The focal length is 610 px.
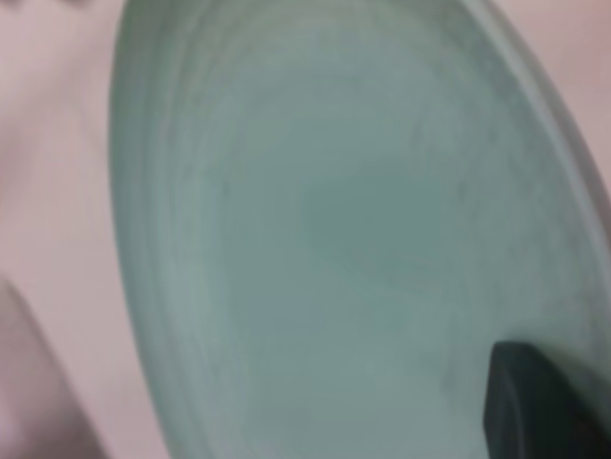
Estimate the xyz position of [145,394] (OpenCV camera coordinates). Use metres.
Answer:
(-0.094, 0.097, 0.362)

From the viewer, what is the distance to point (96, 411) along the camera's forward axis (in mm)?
376

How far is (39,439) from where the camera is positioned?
1.275 ft

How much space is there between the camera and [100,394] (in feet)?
1.244

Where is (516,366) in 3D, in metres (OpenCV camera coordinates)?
(0.039, 0.025, 0.113)

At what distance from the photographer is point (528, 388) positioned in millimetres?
105

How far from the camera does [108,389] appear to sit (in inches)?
14.87

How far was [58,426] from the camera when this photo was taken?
0.386 m

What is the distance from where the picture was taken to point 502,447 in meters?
0.111

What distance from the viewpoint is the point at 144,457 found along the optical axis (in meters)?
0.346

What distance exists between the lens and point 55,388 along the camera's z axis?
40.0cm

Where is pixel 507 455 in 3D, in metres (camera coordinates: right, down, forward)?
(0.035, 0.039, 0.106)
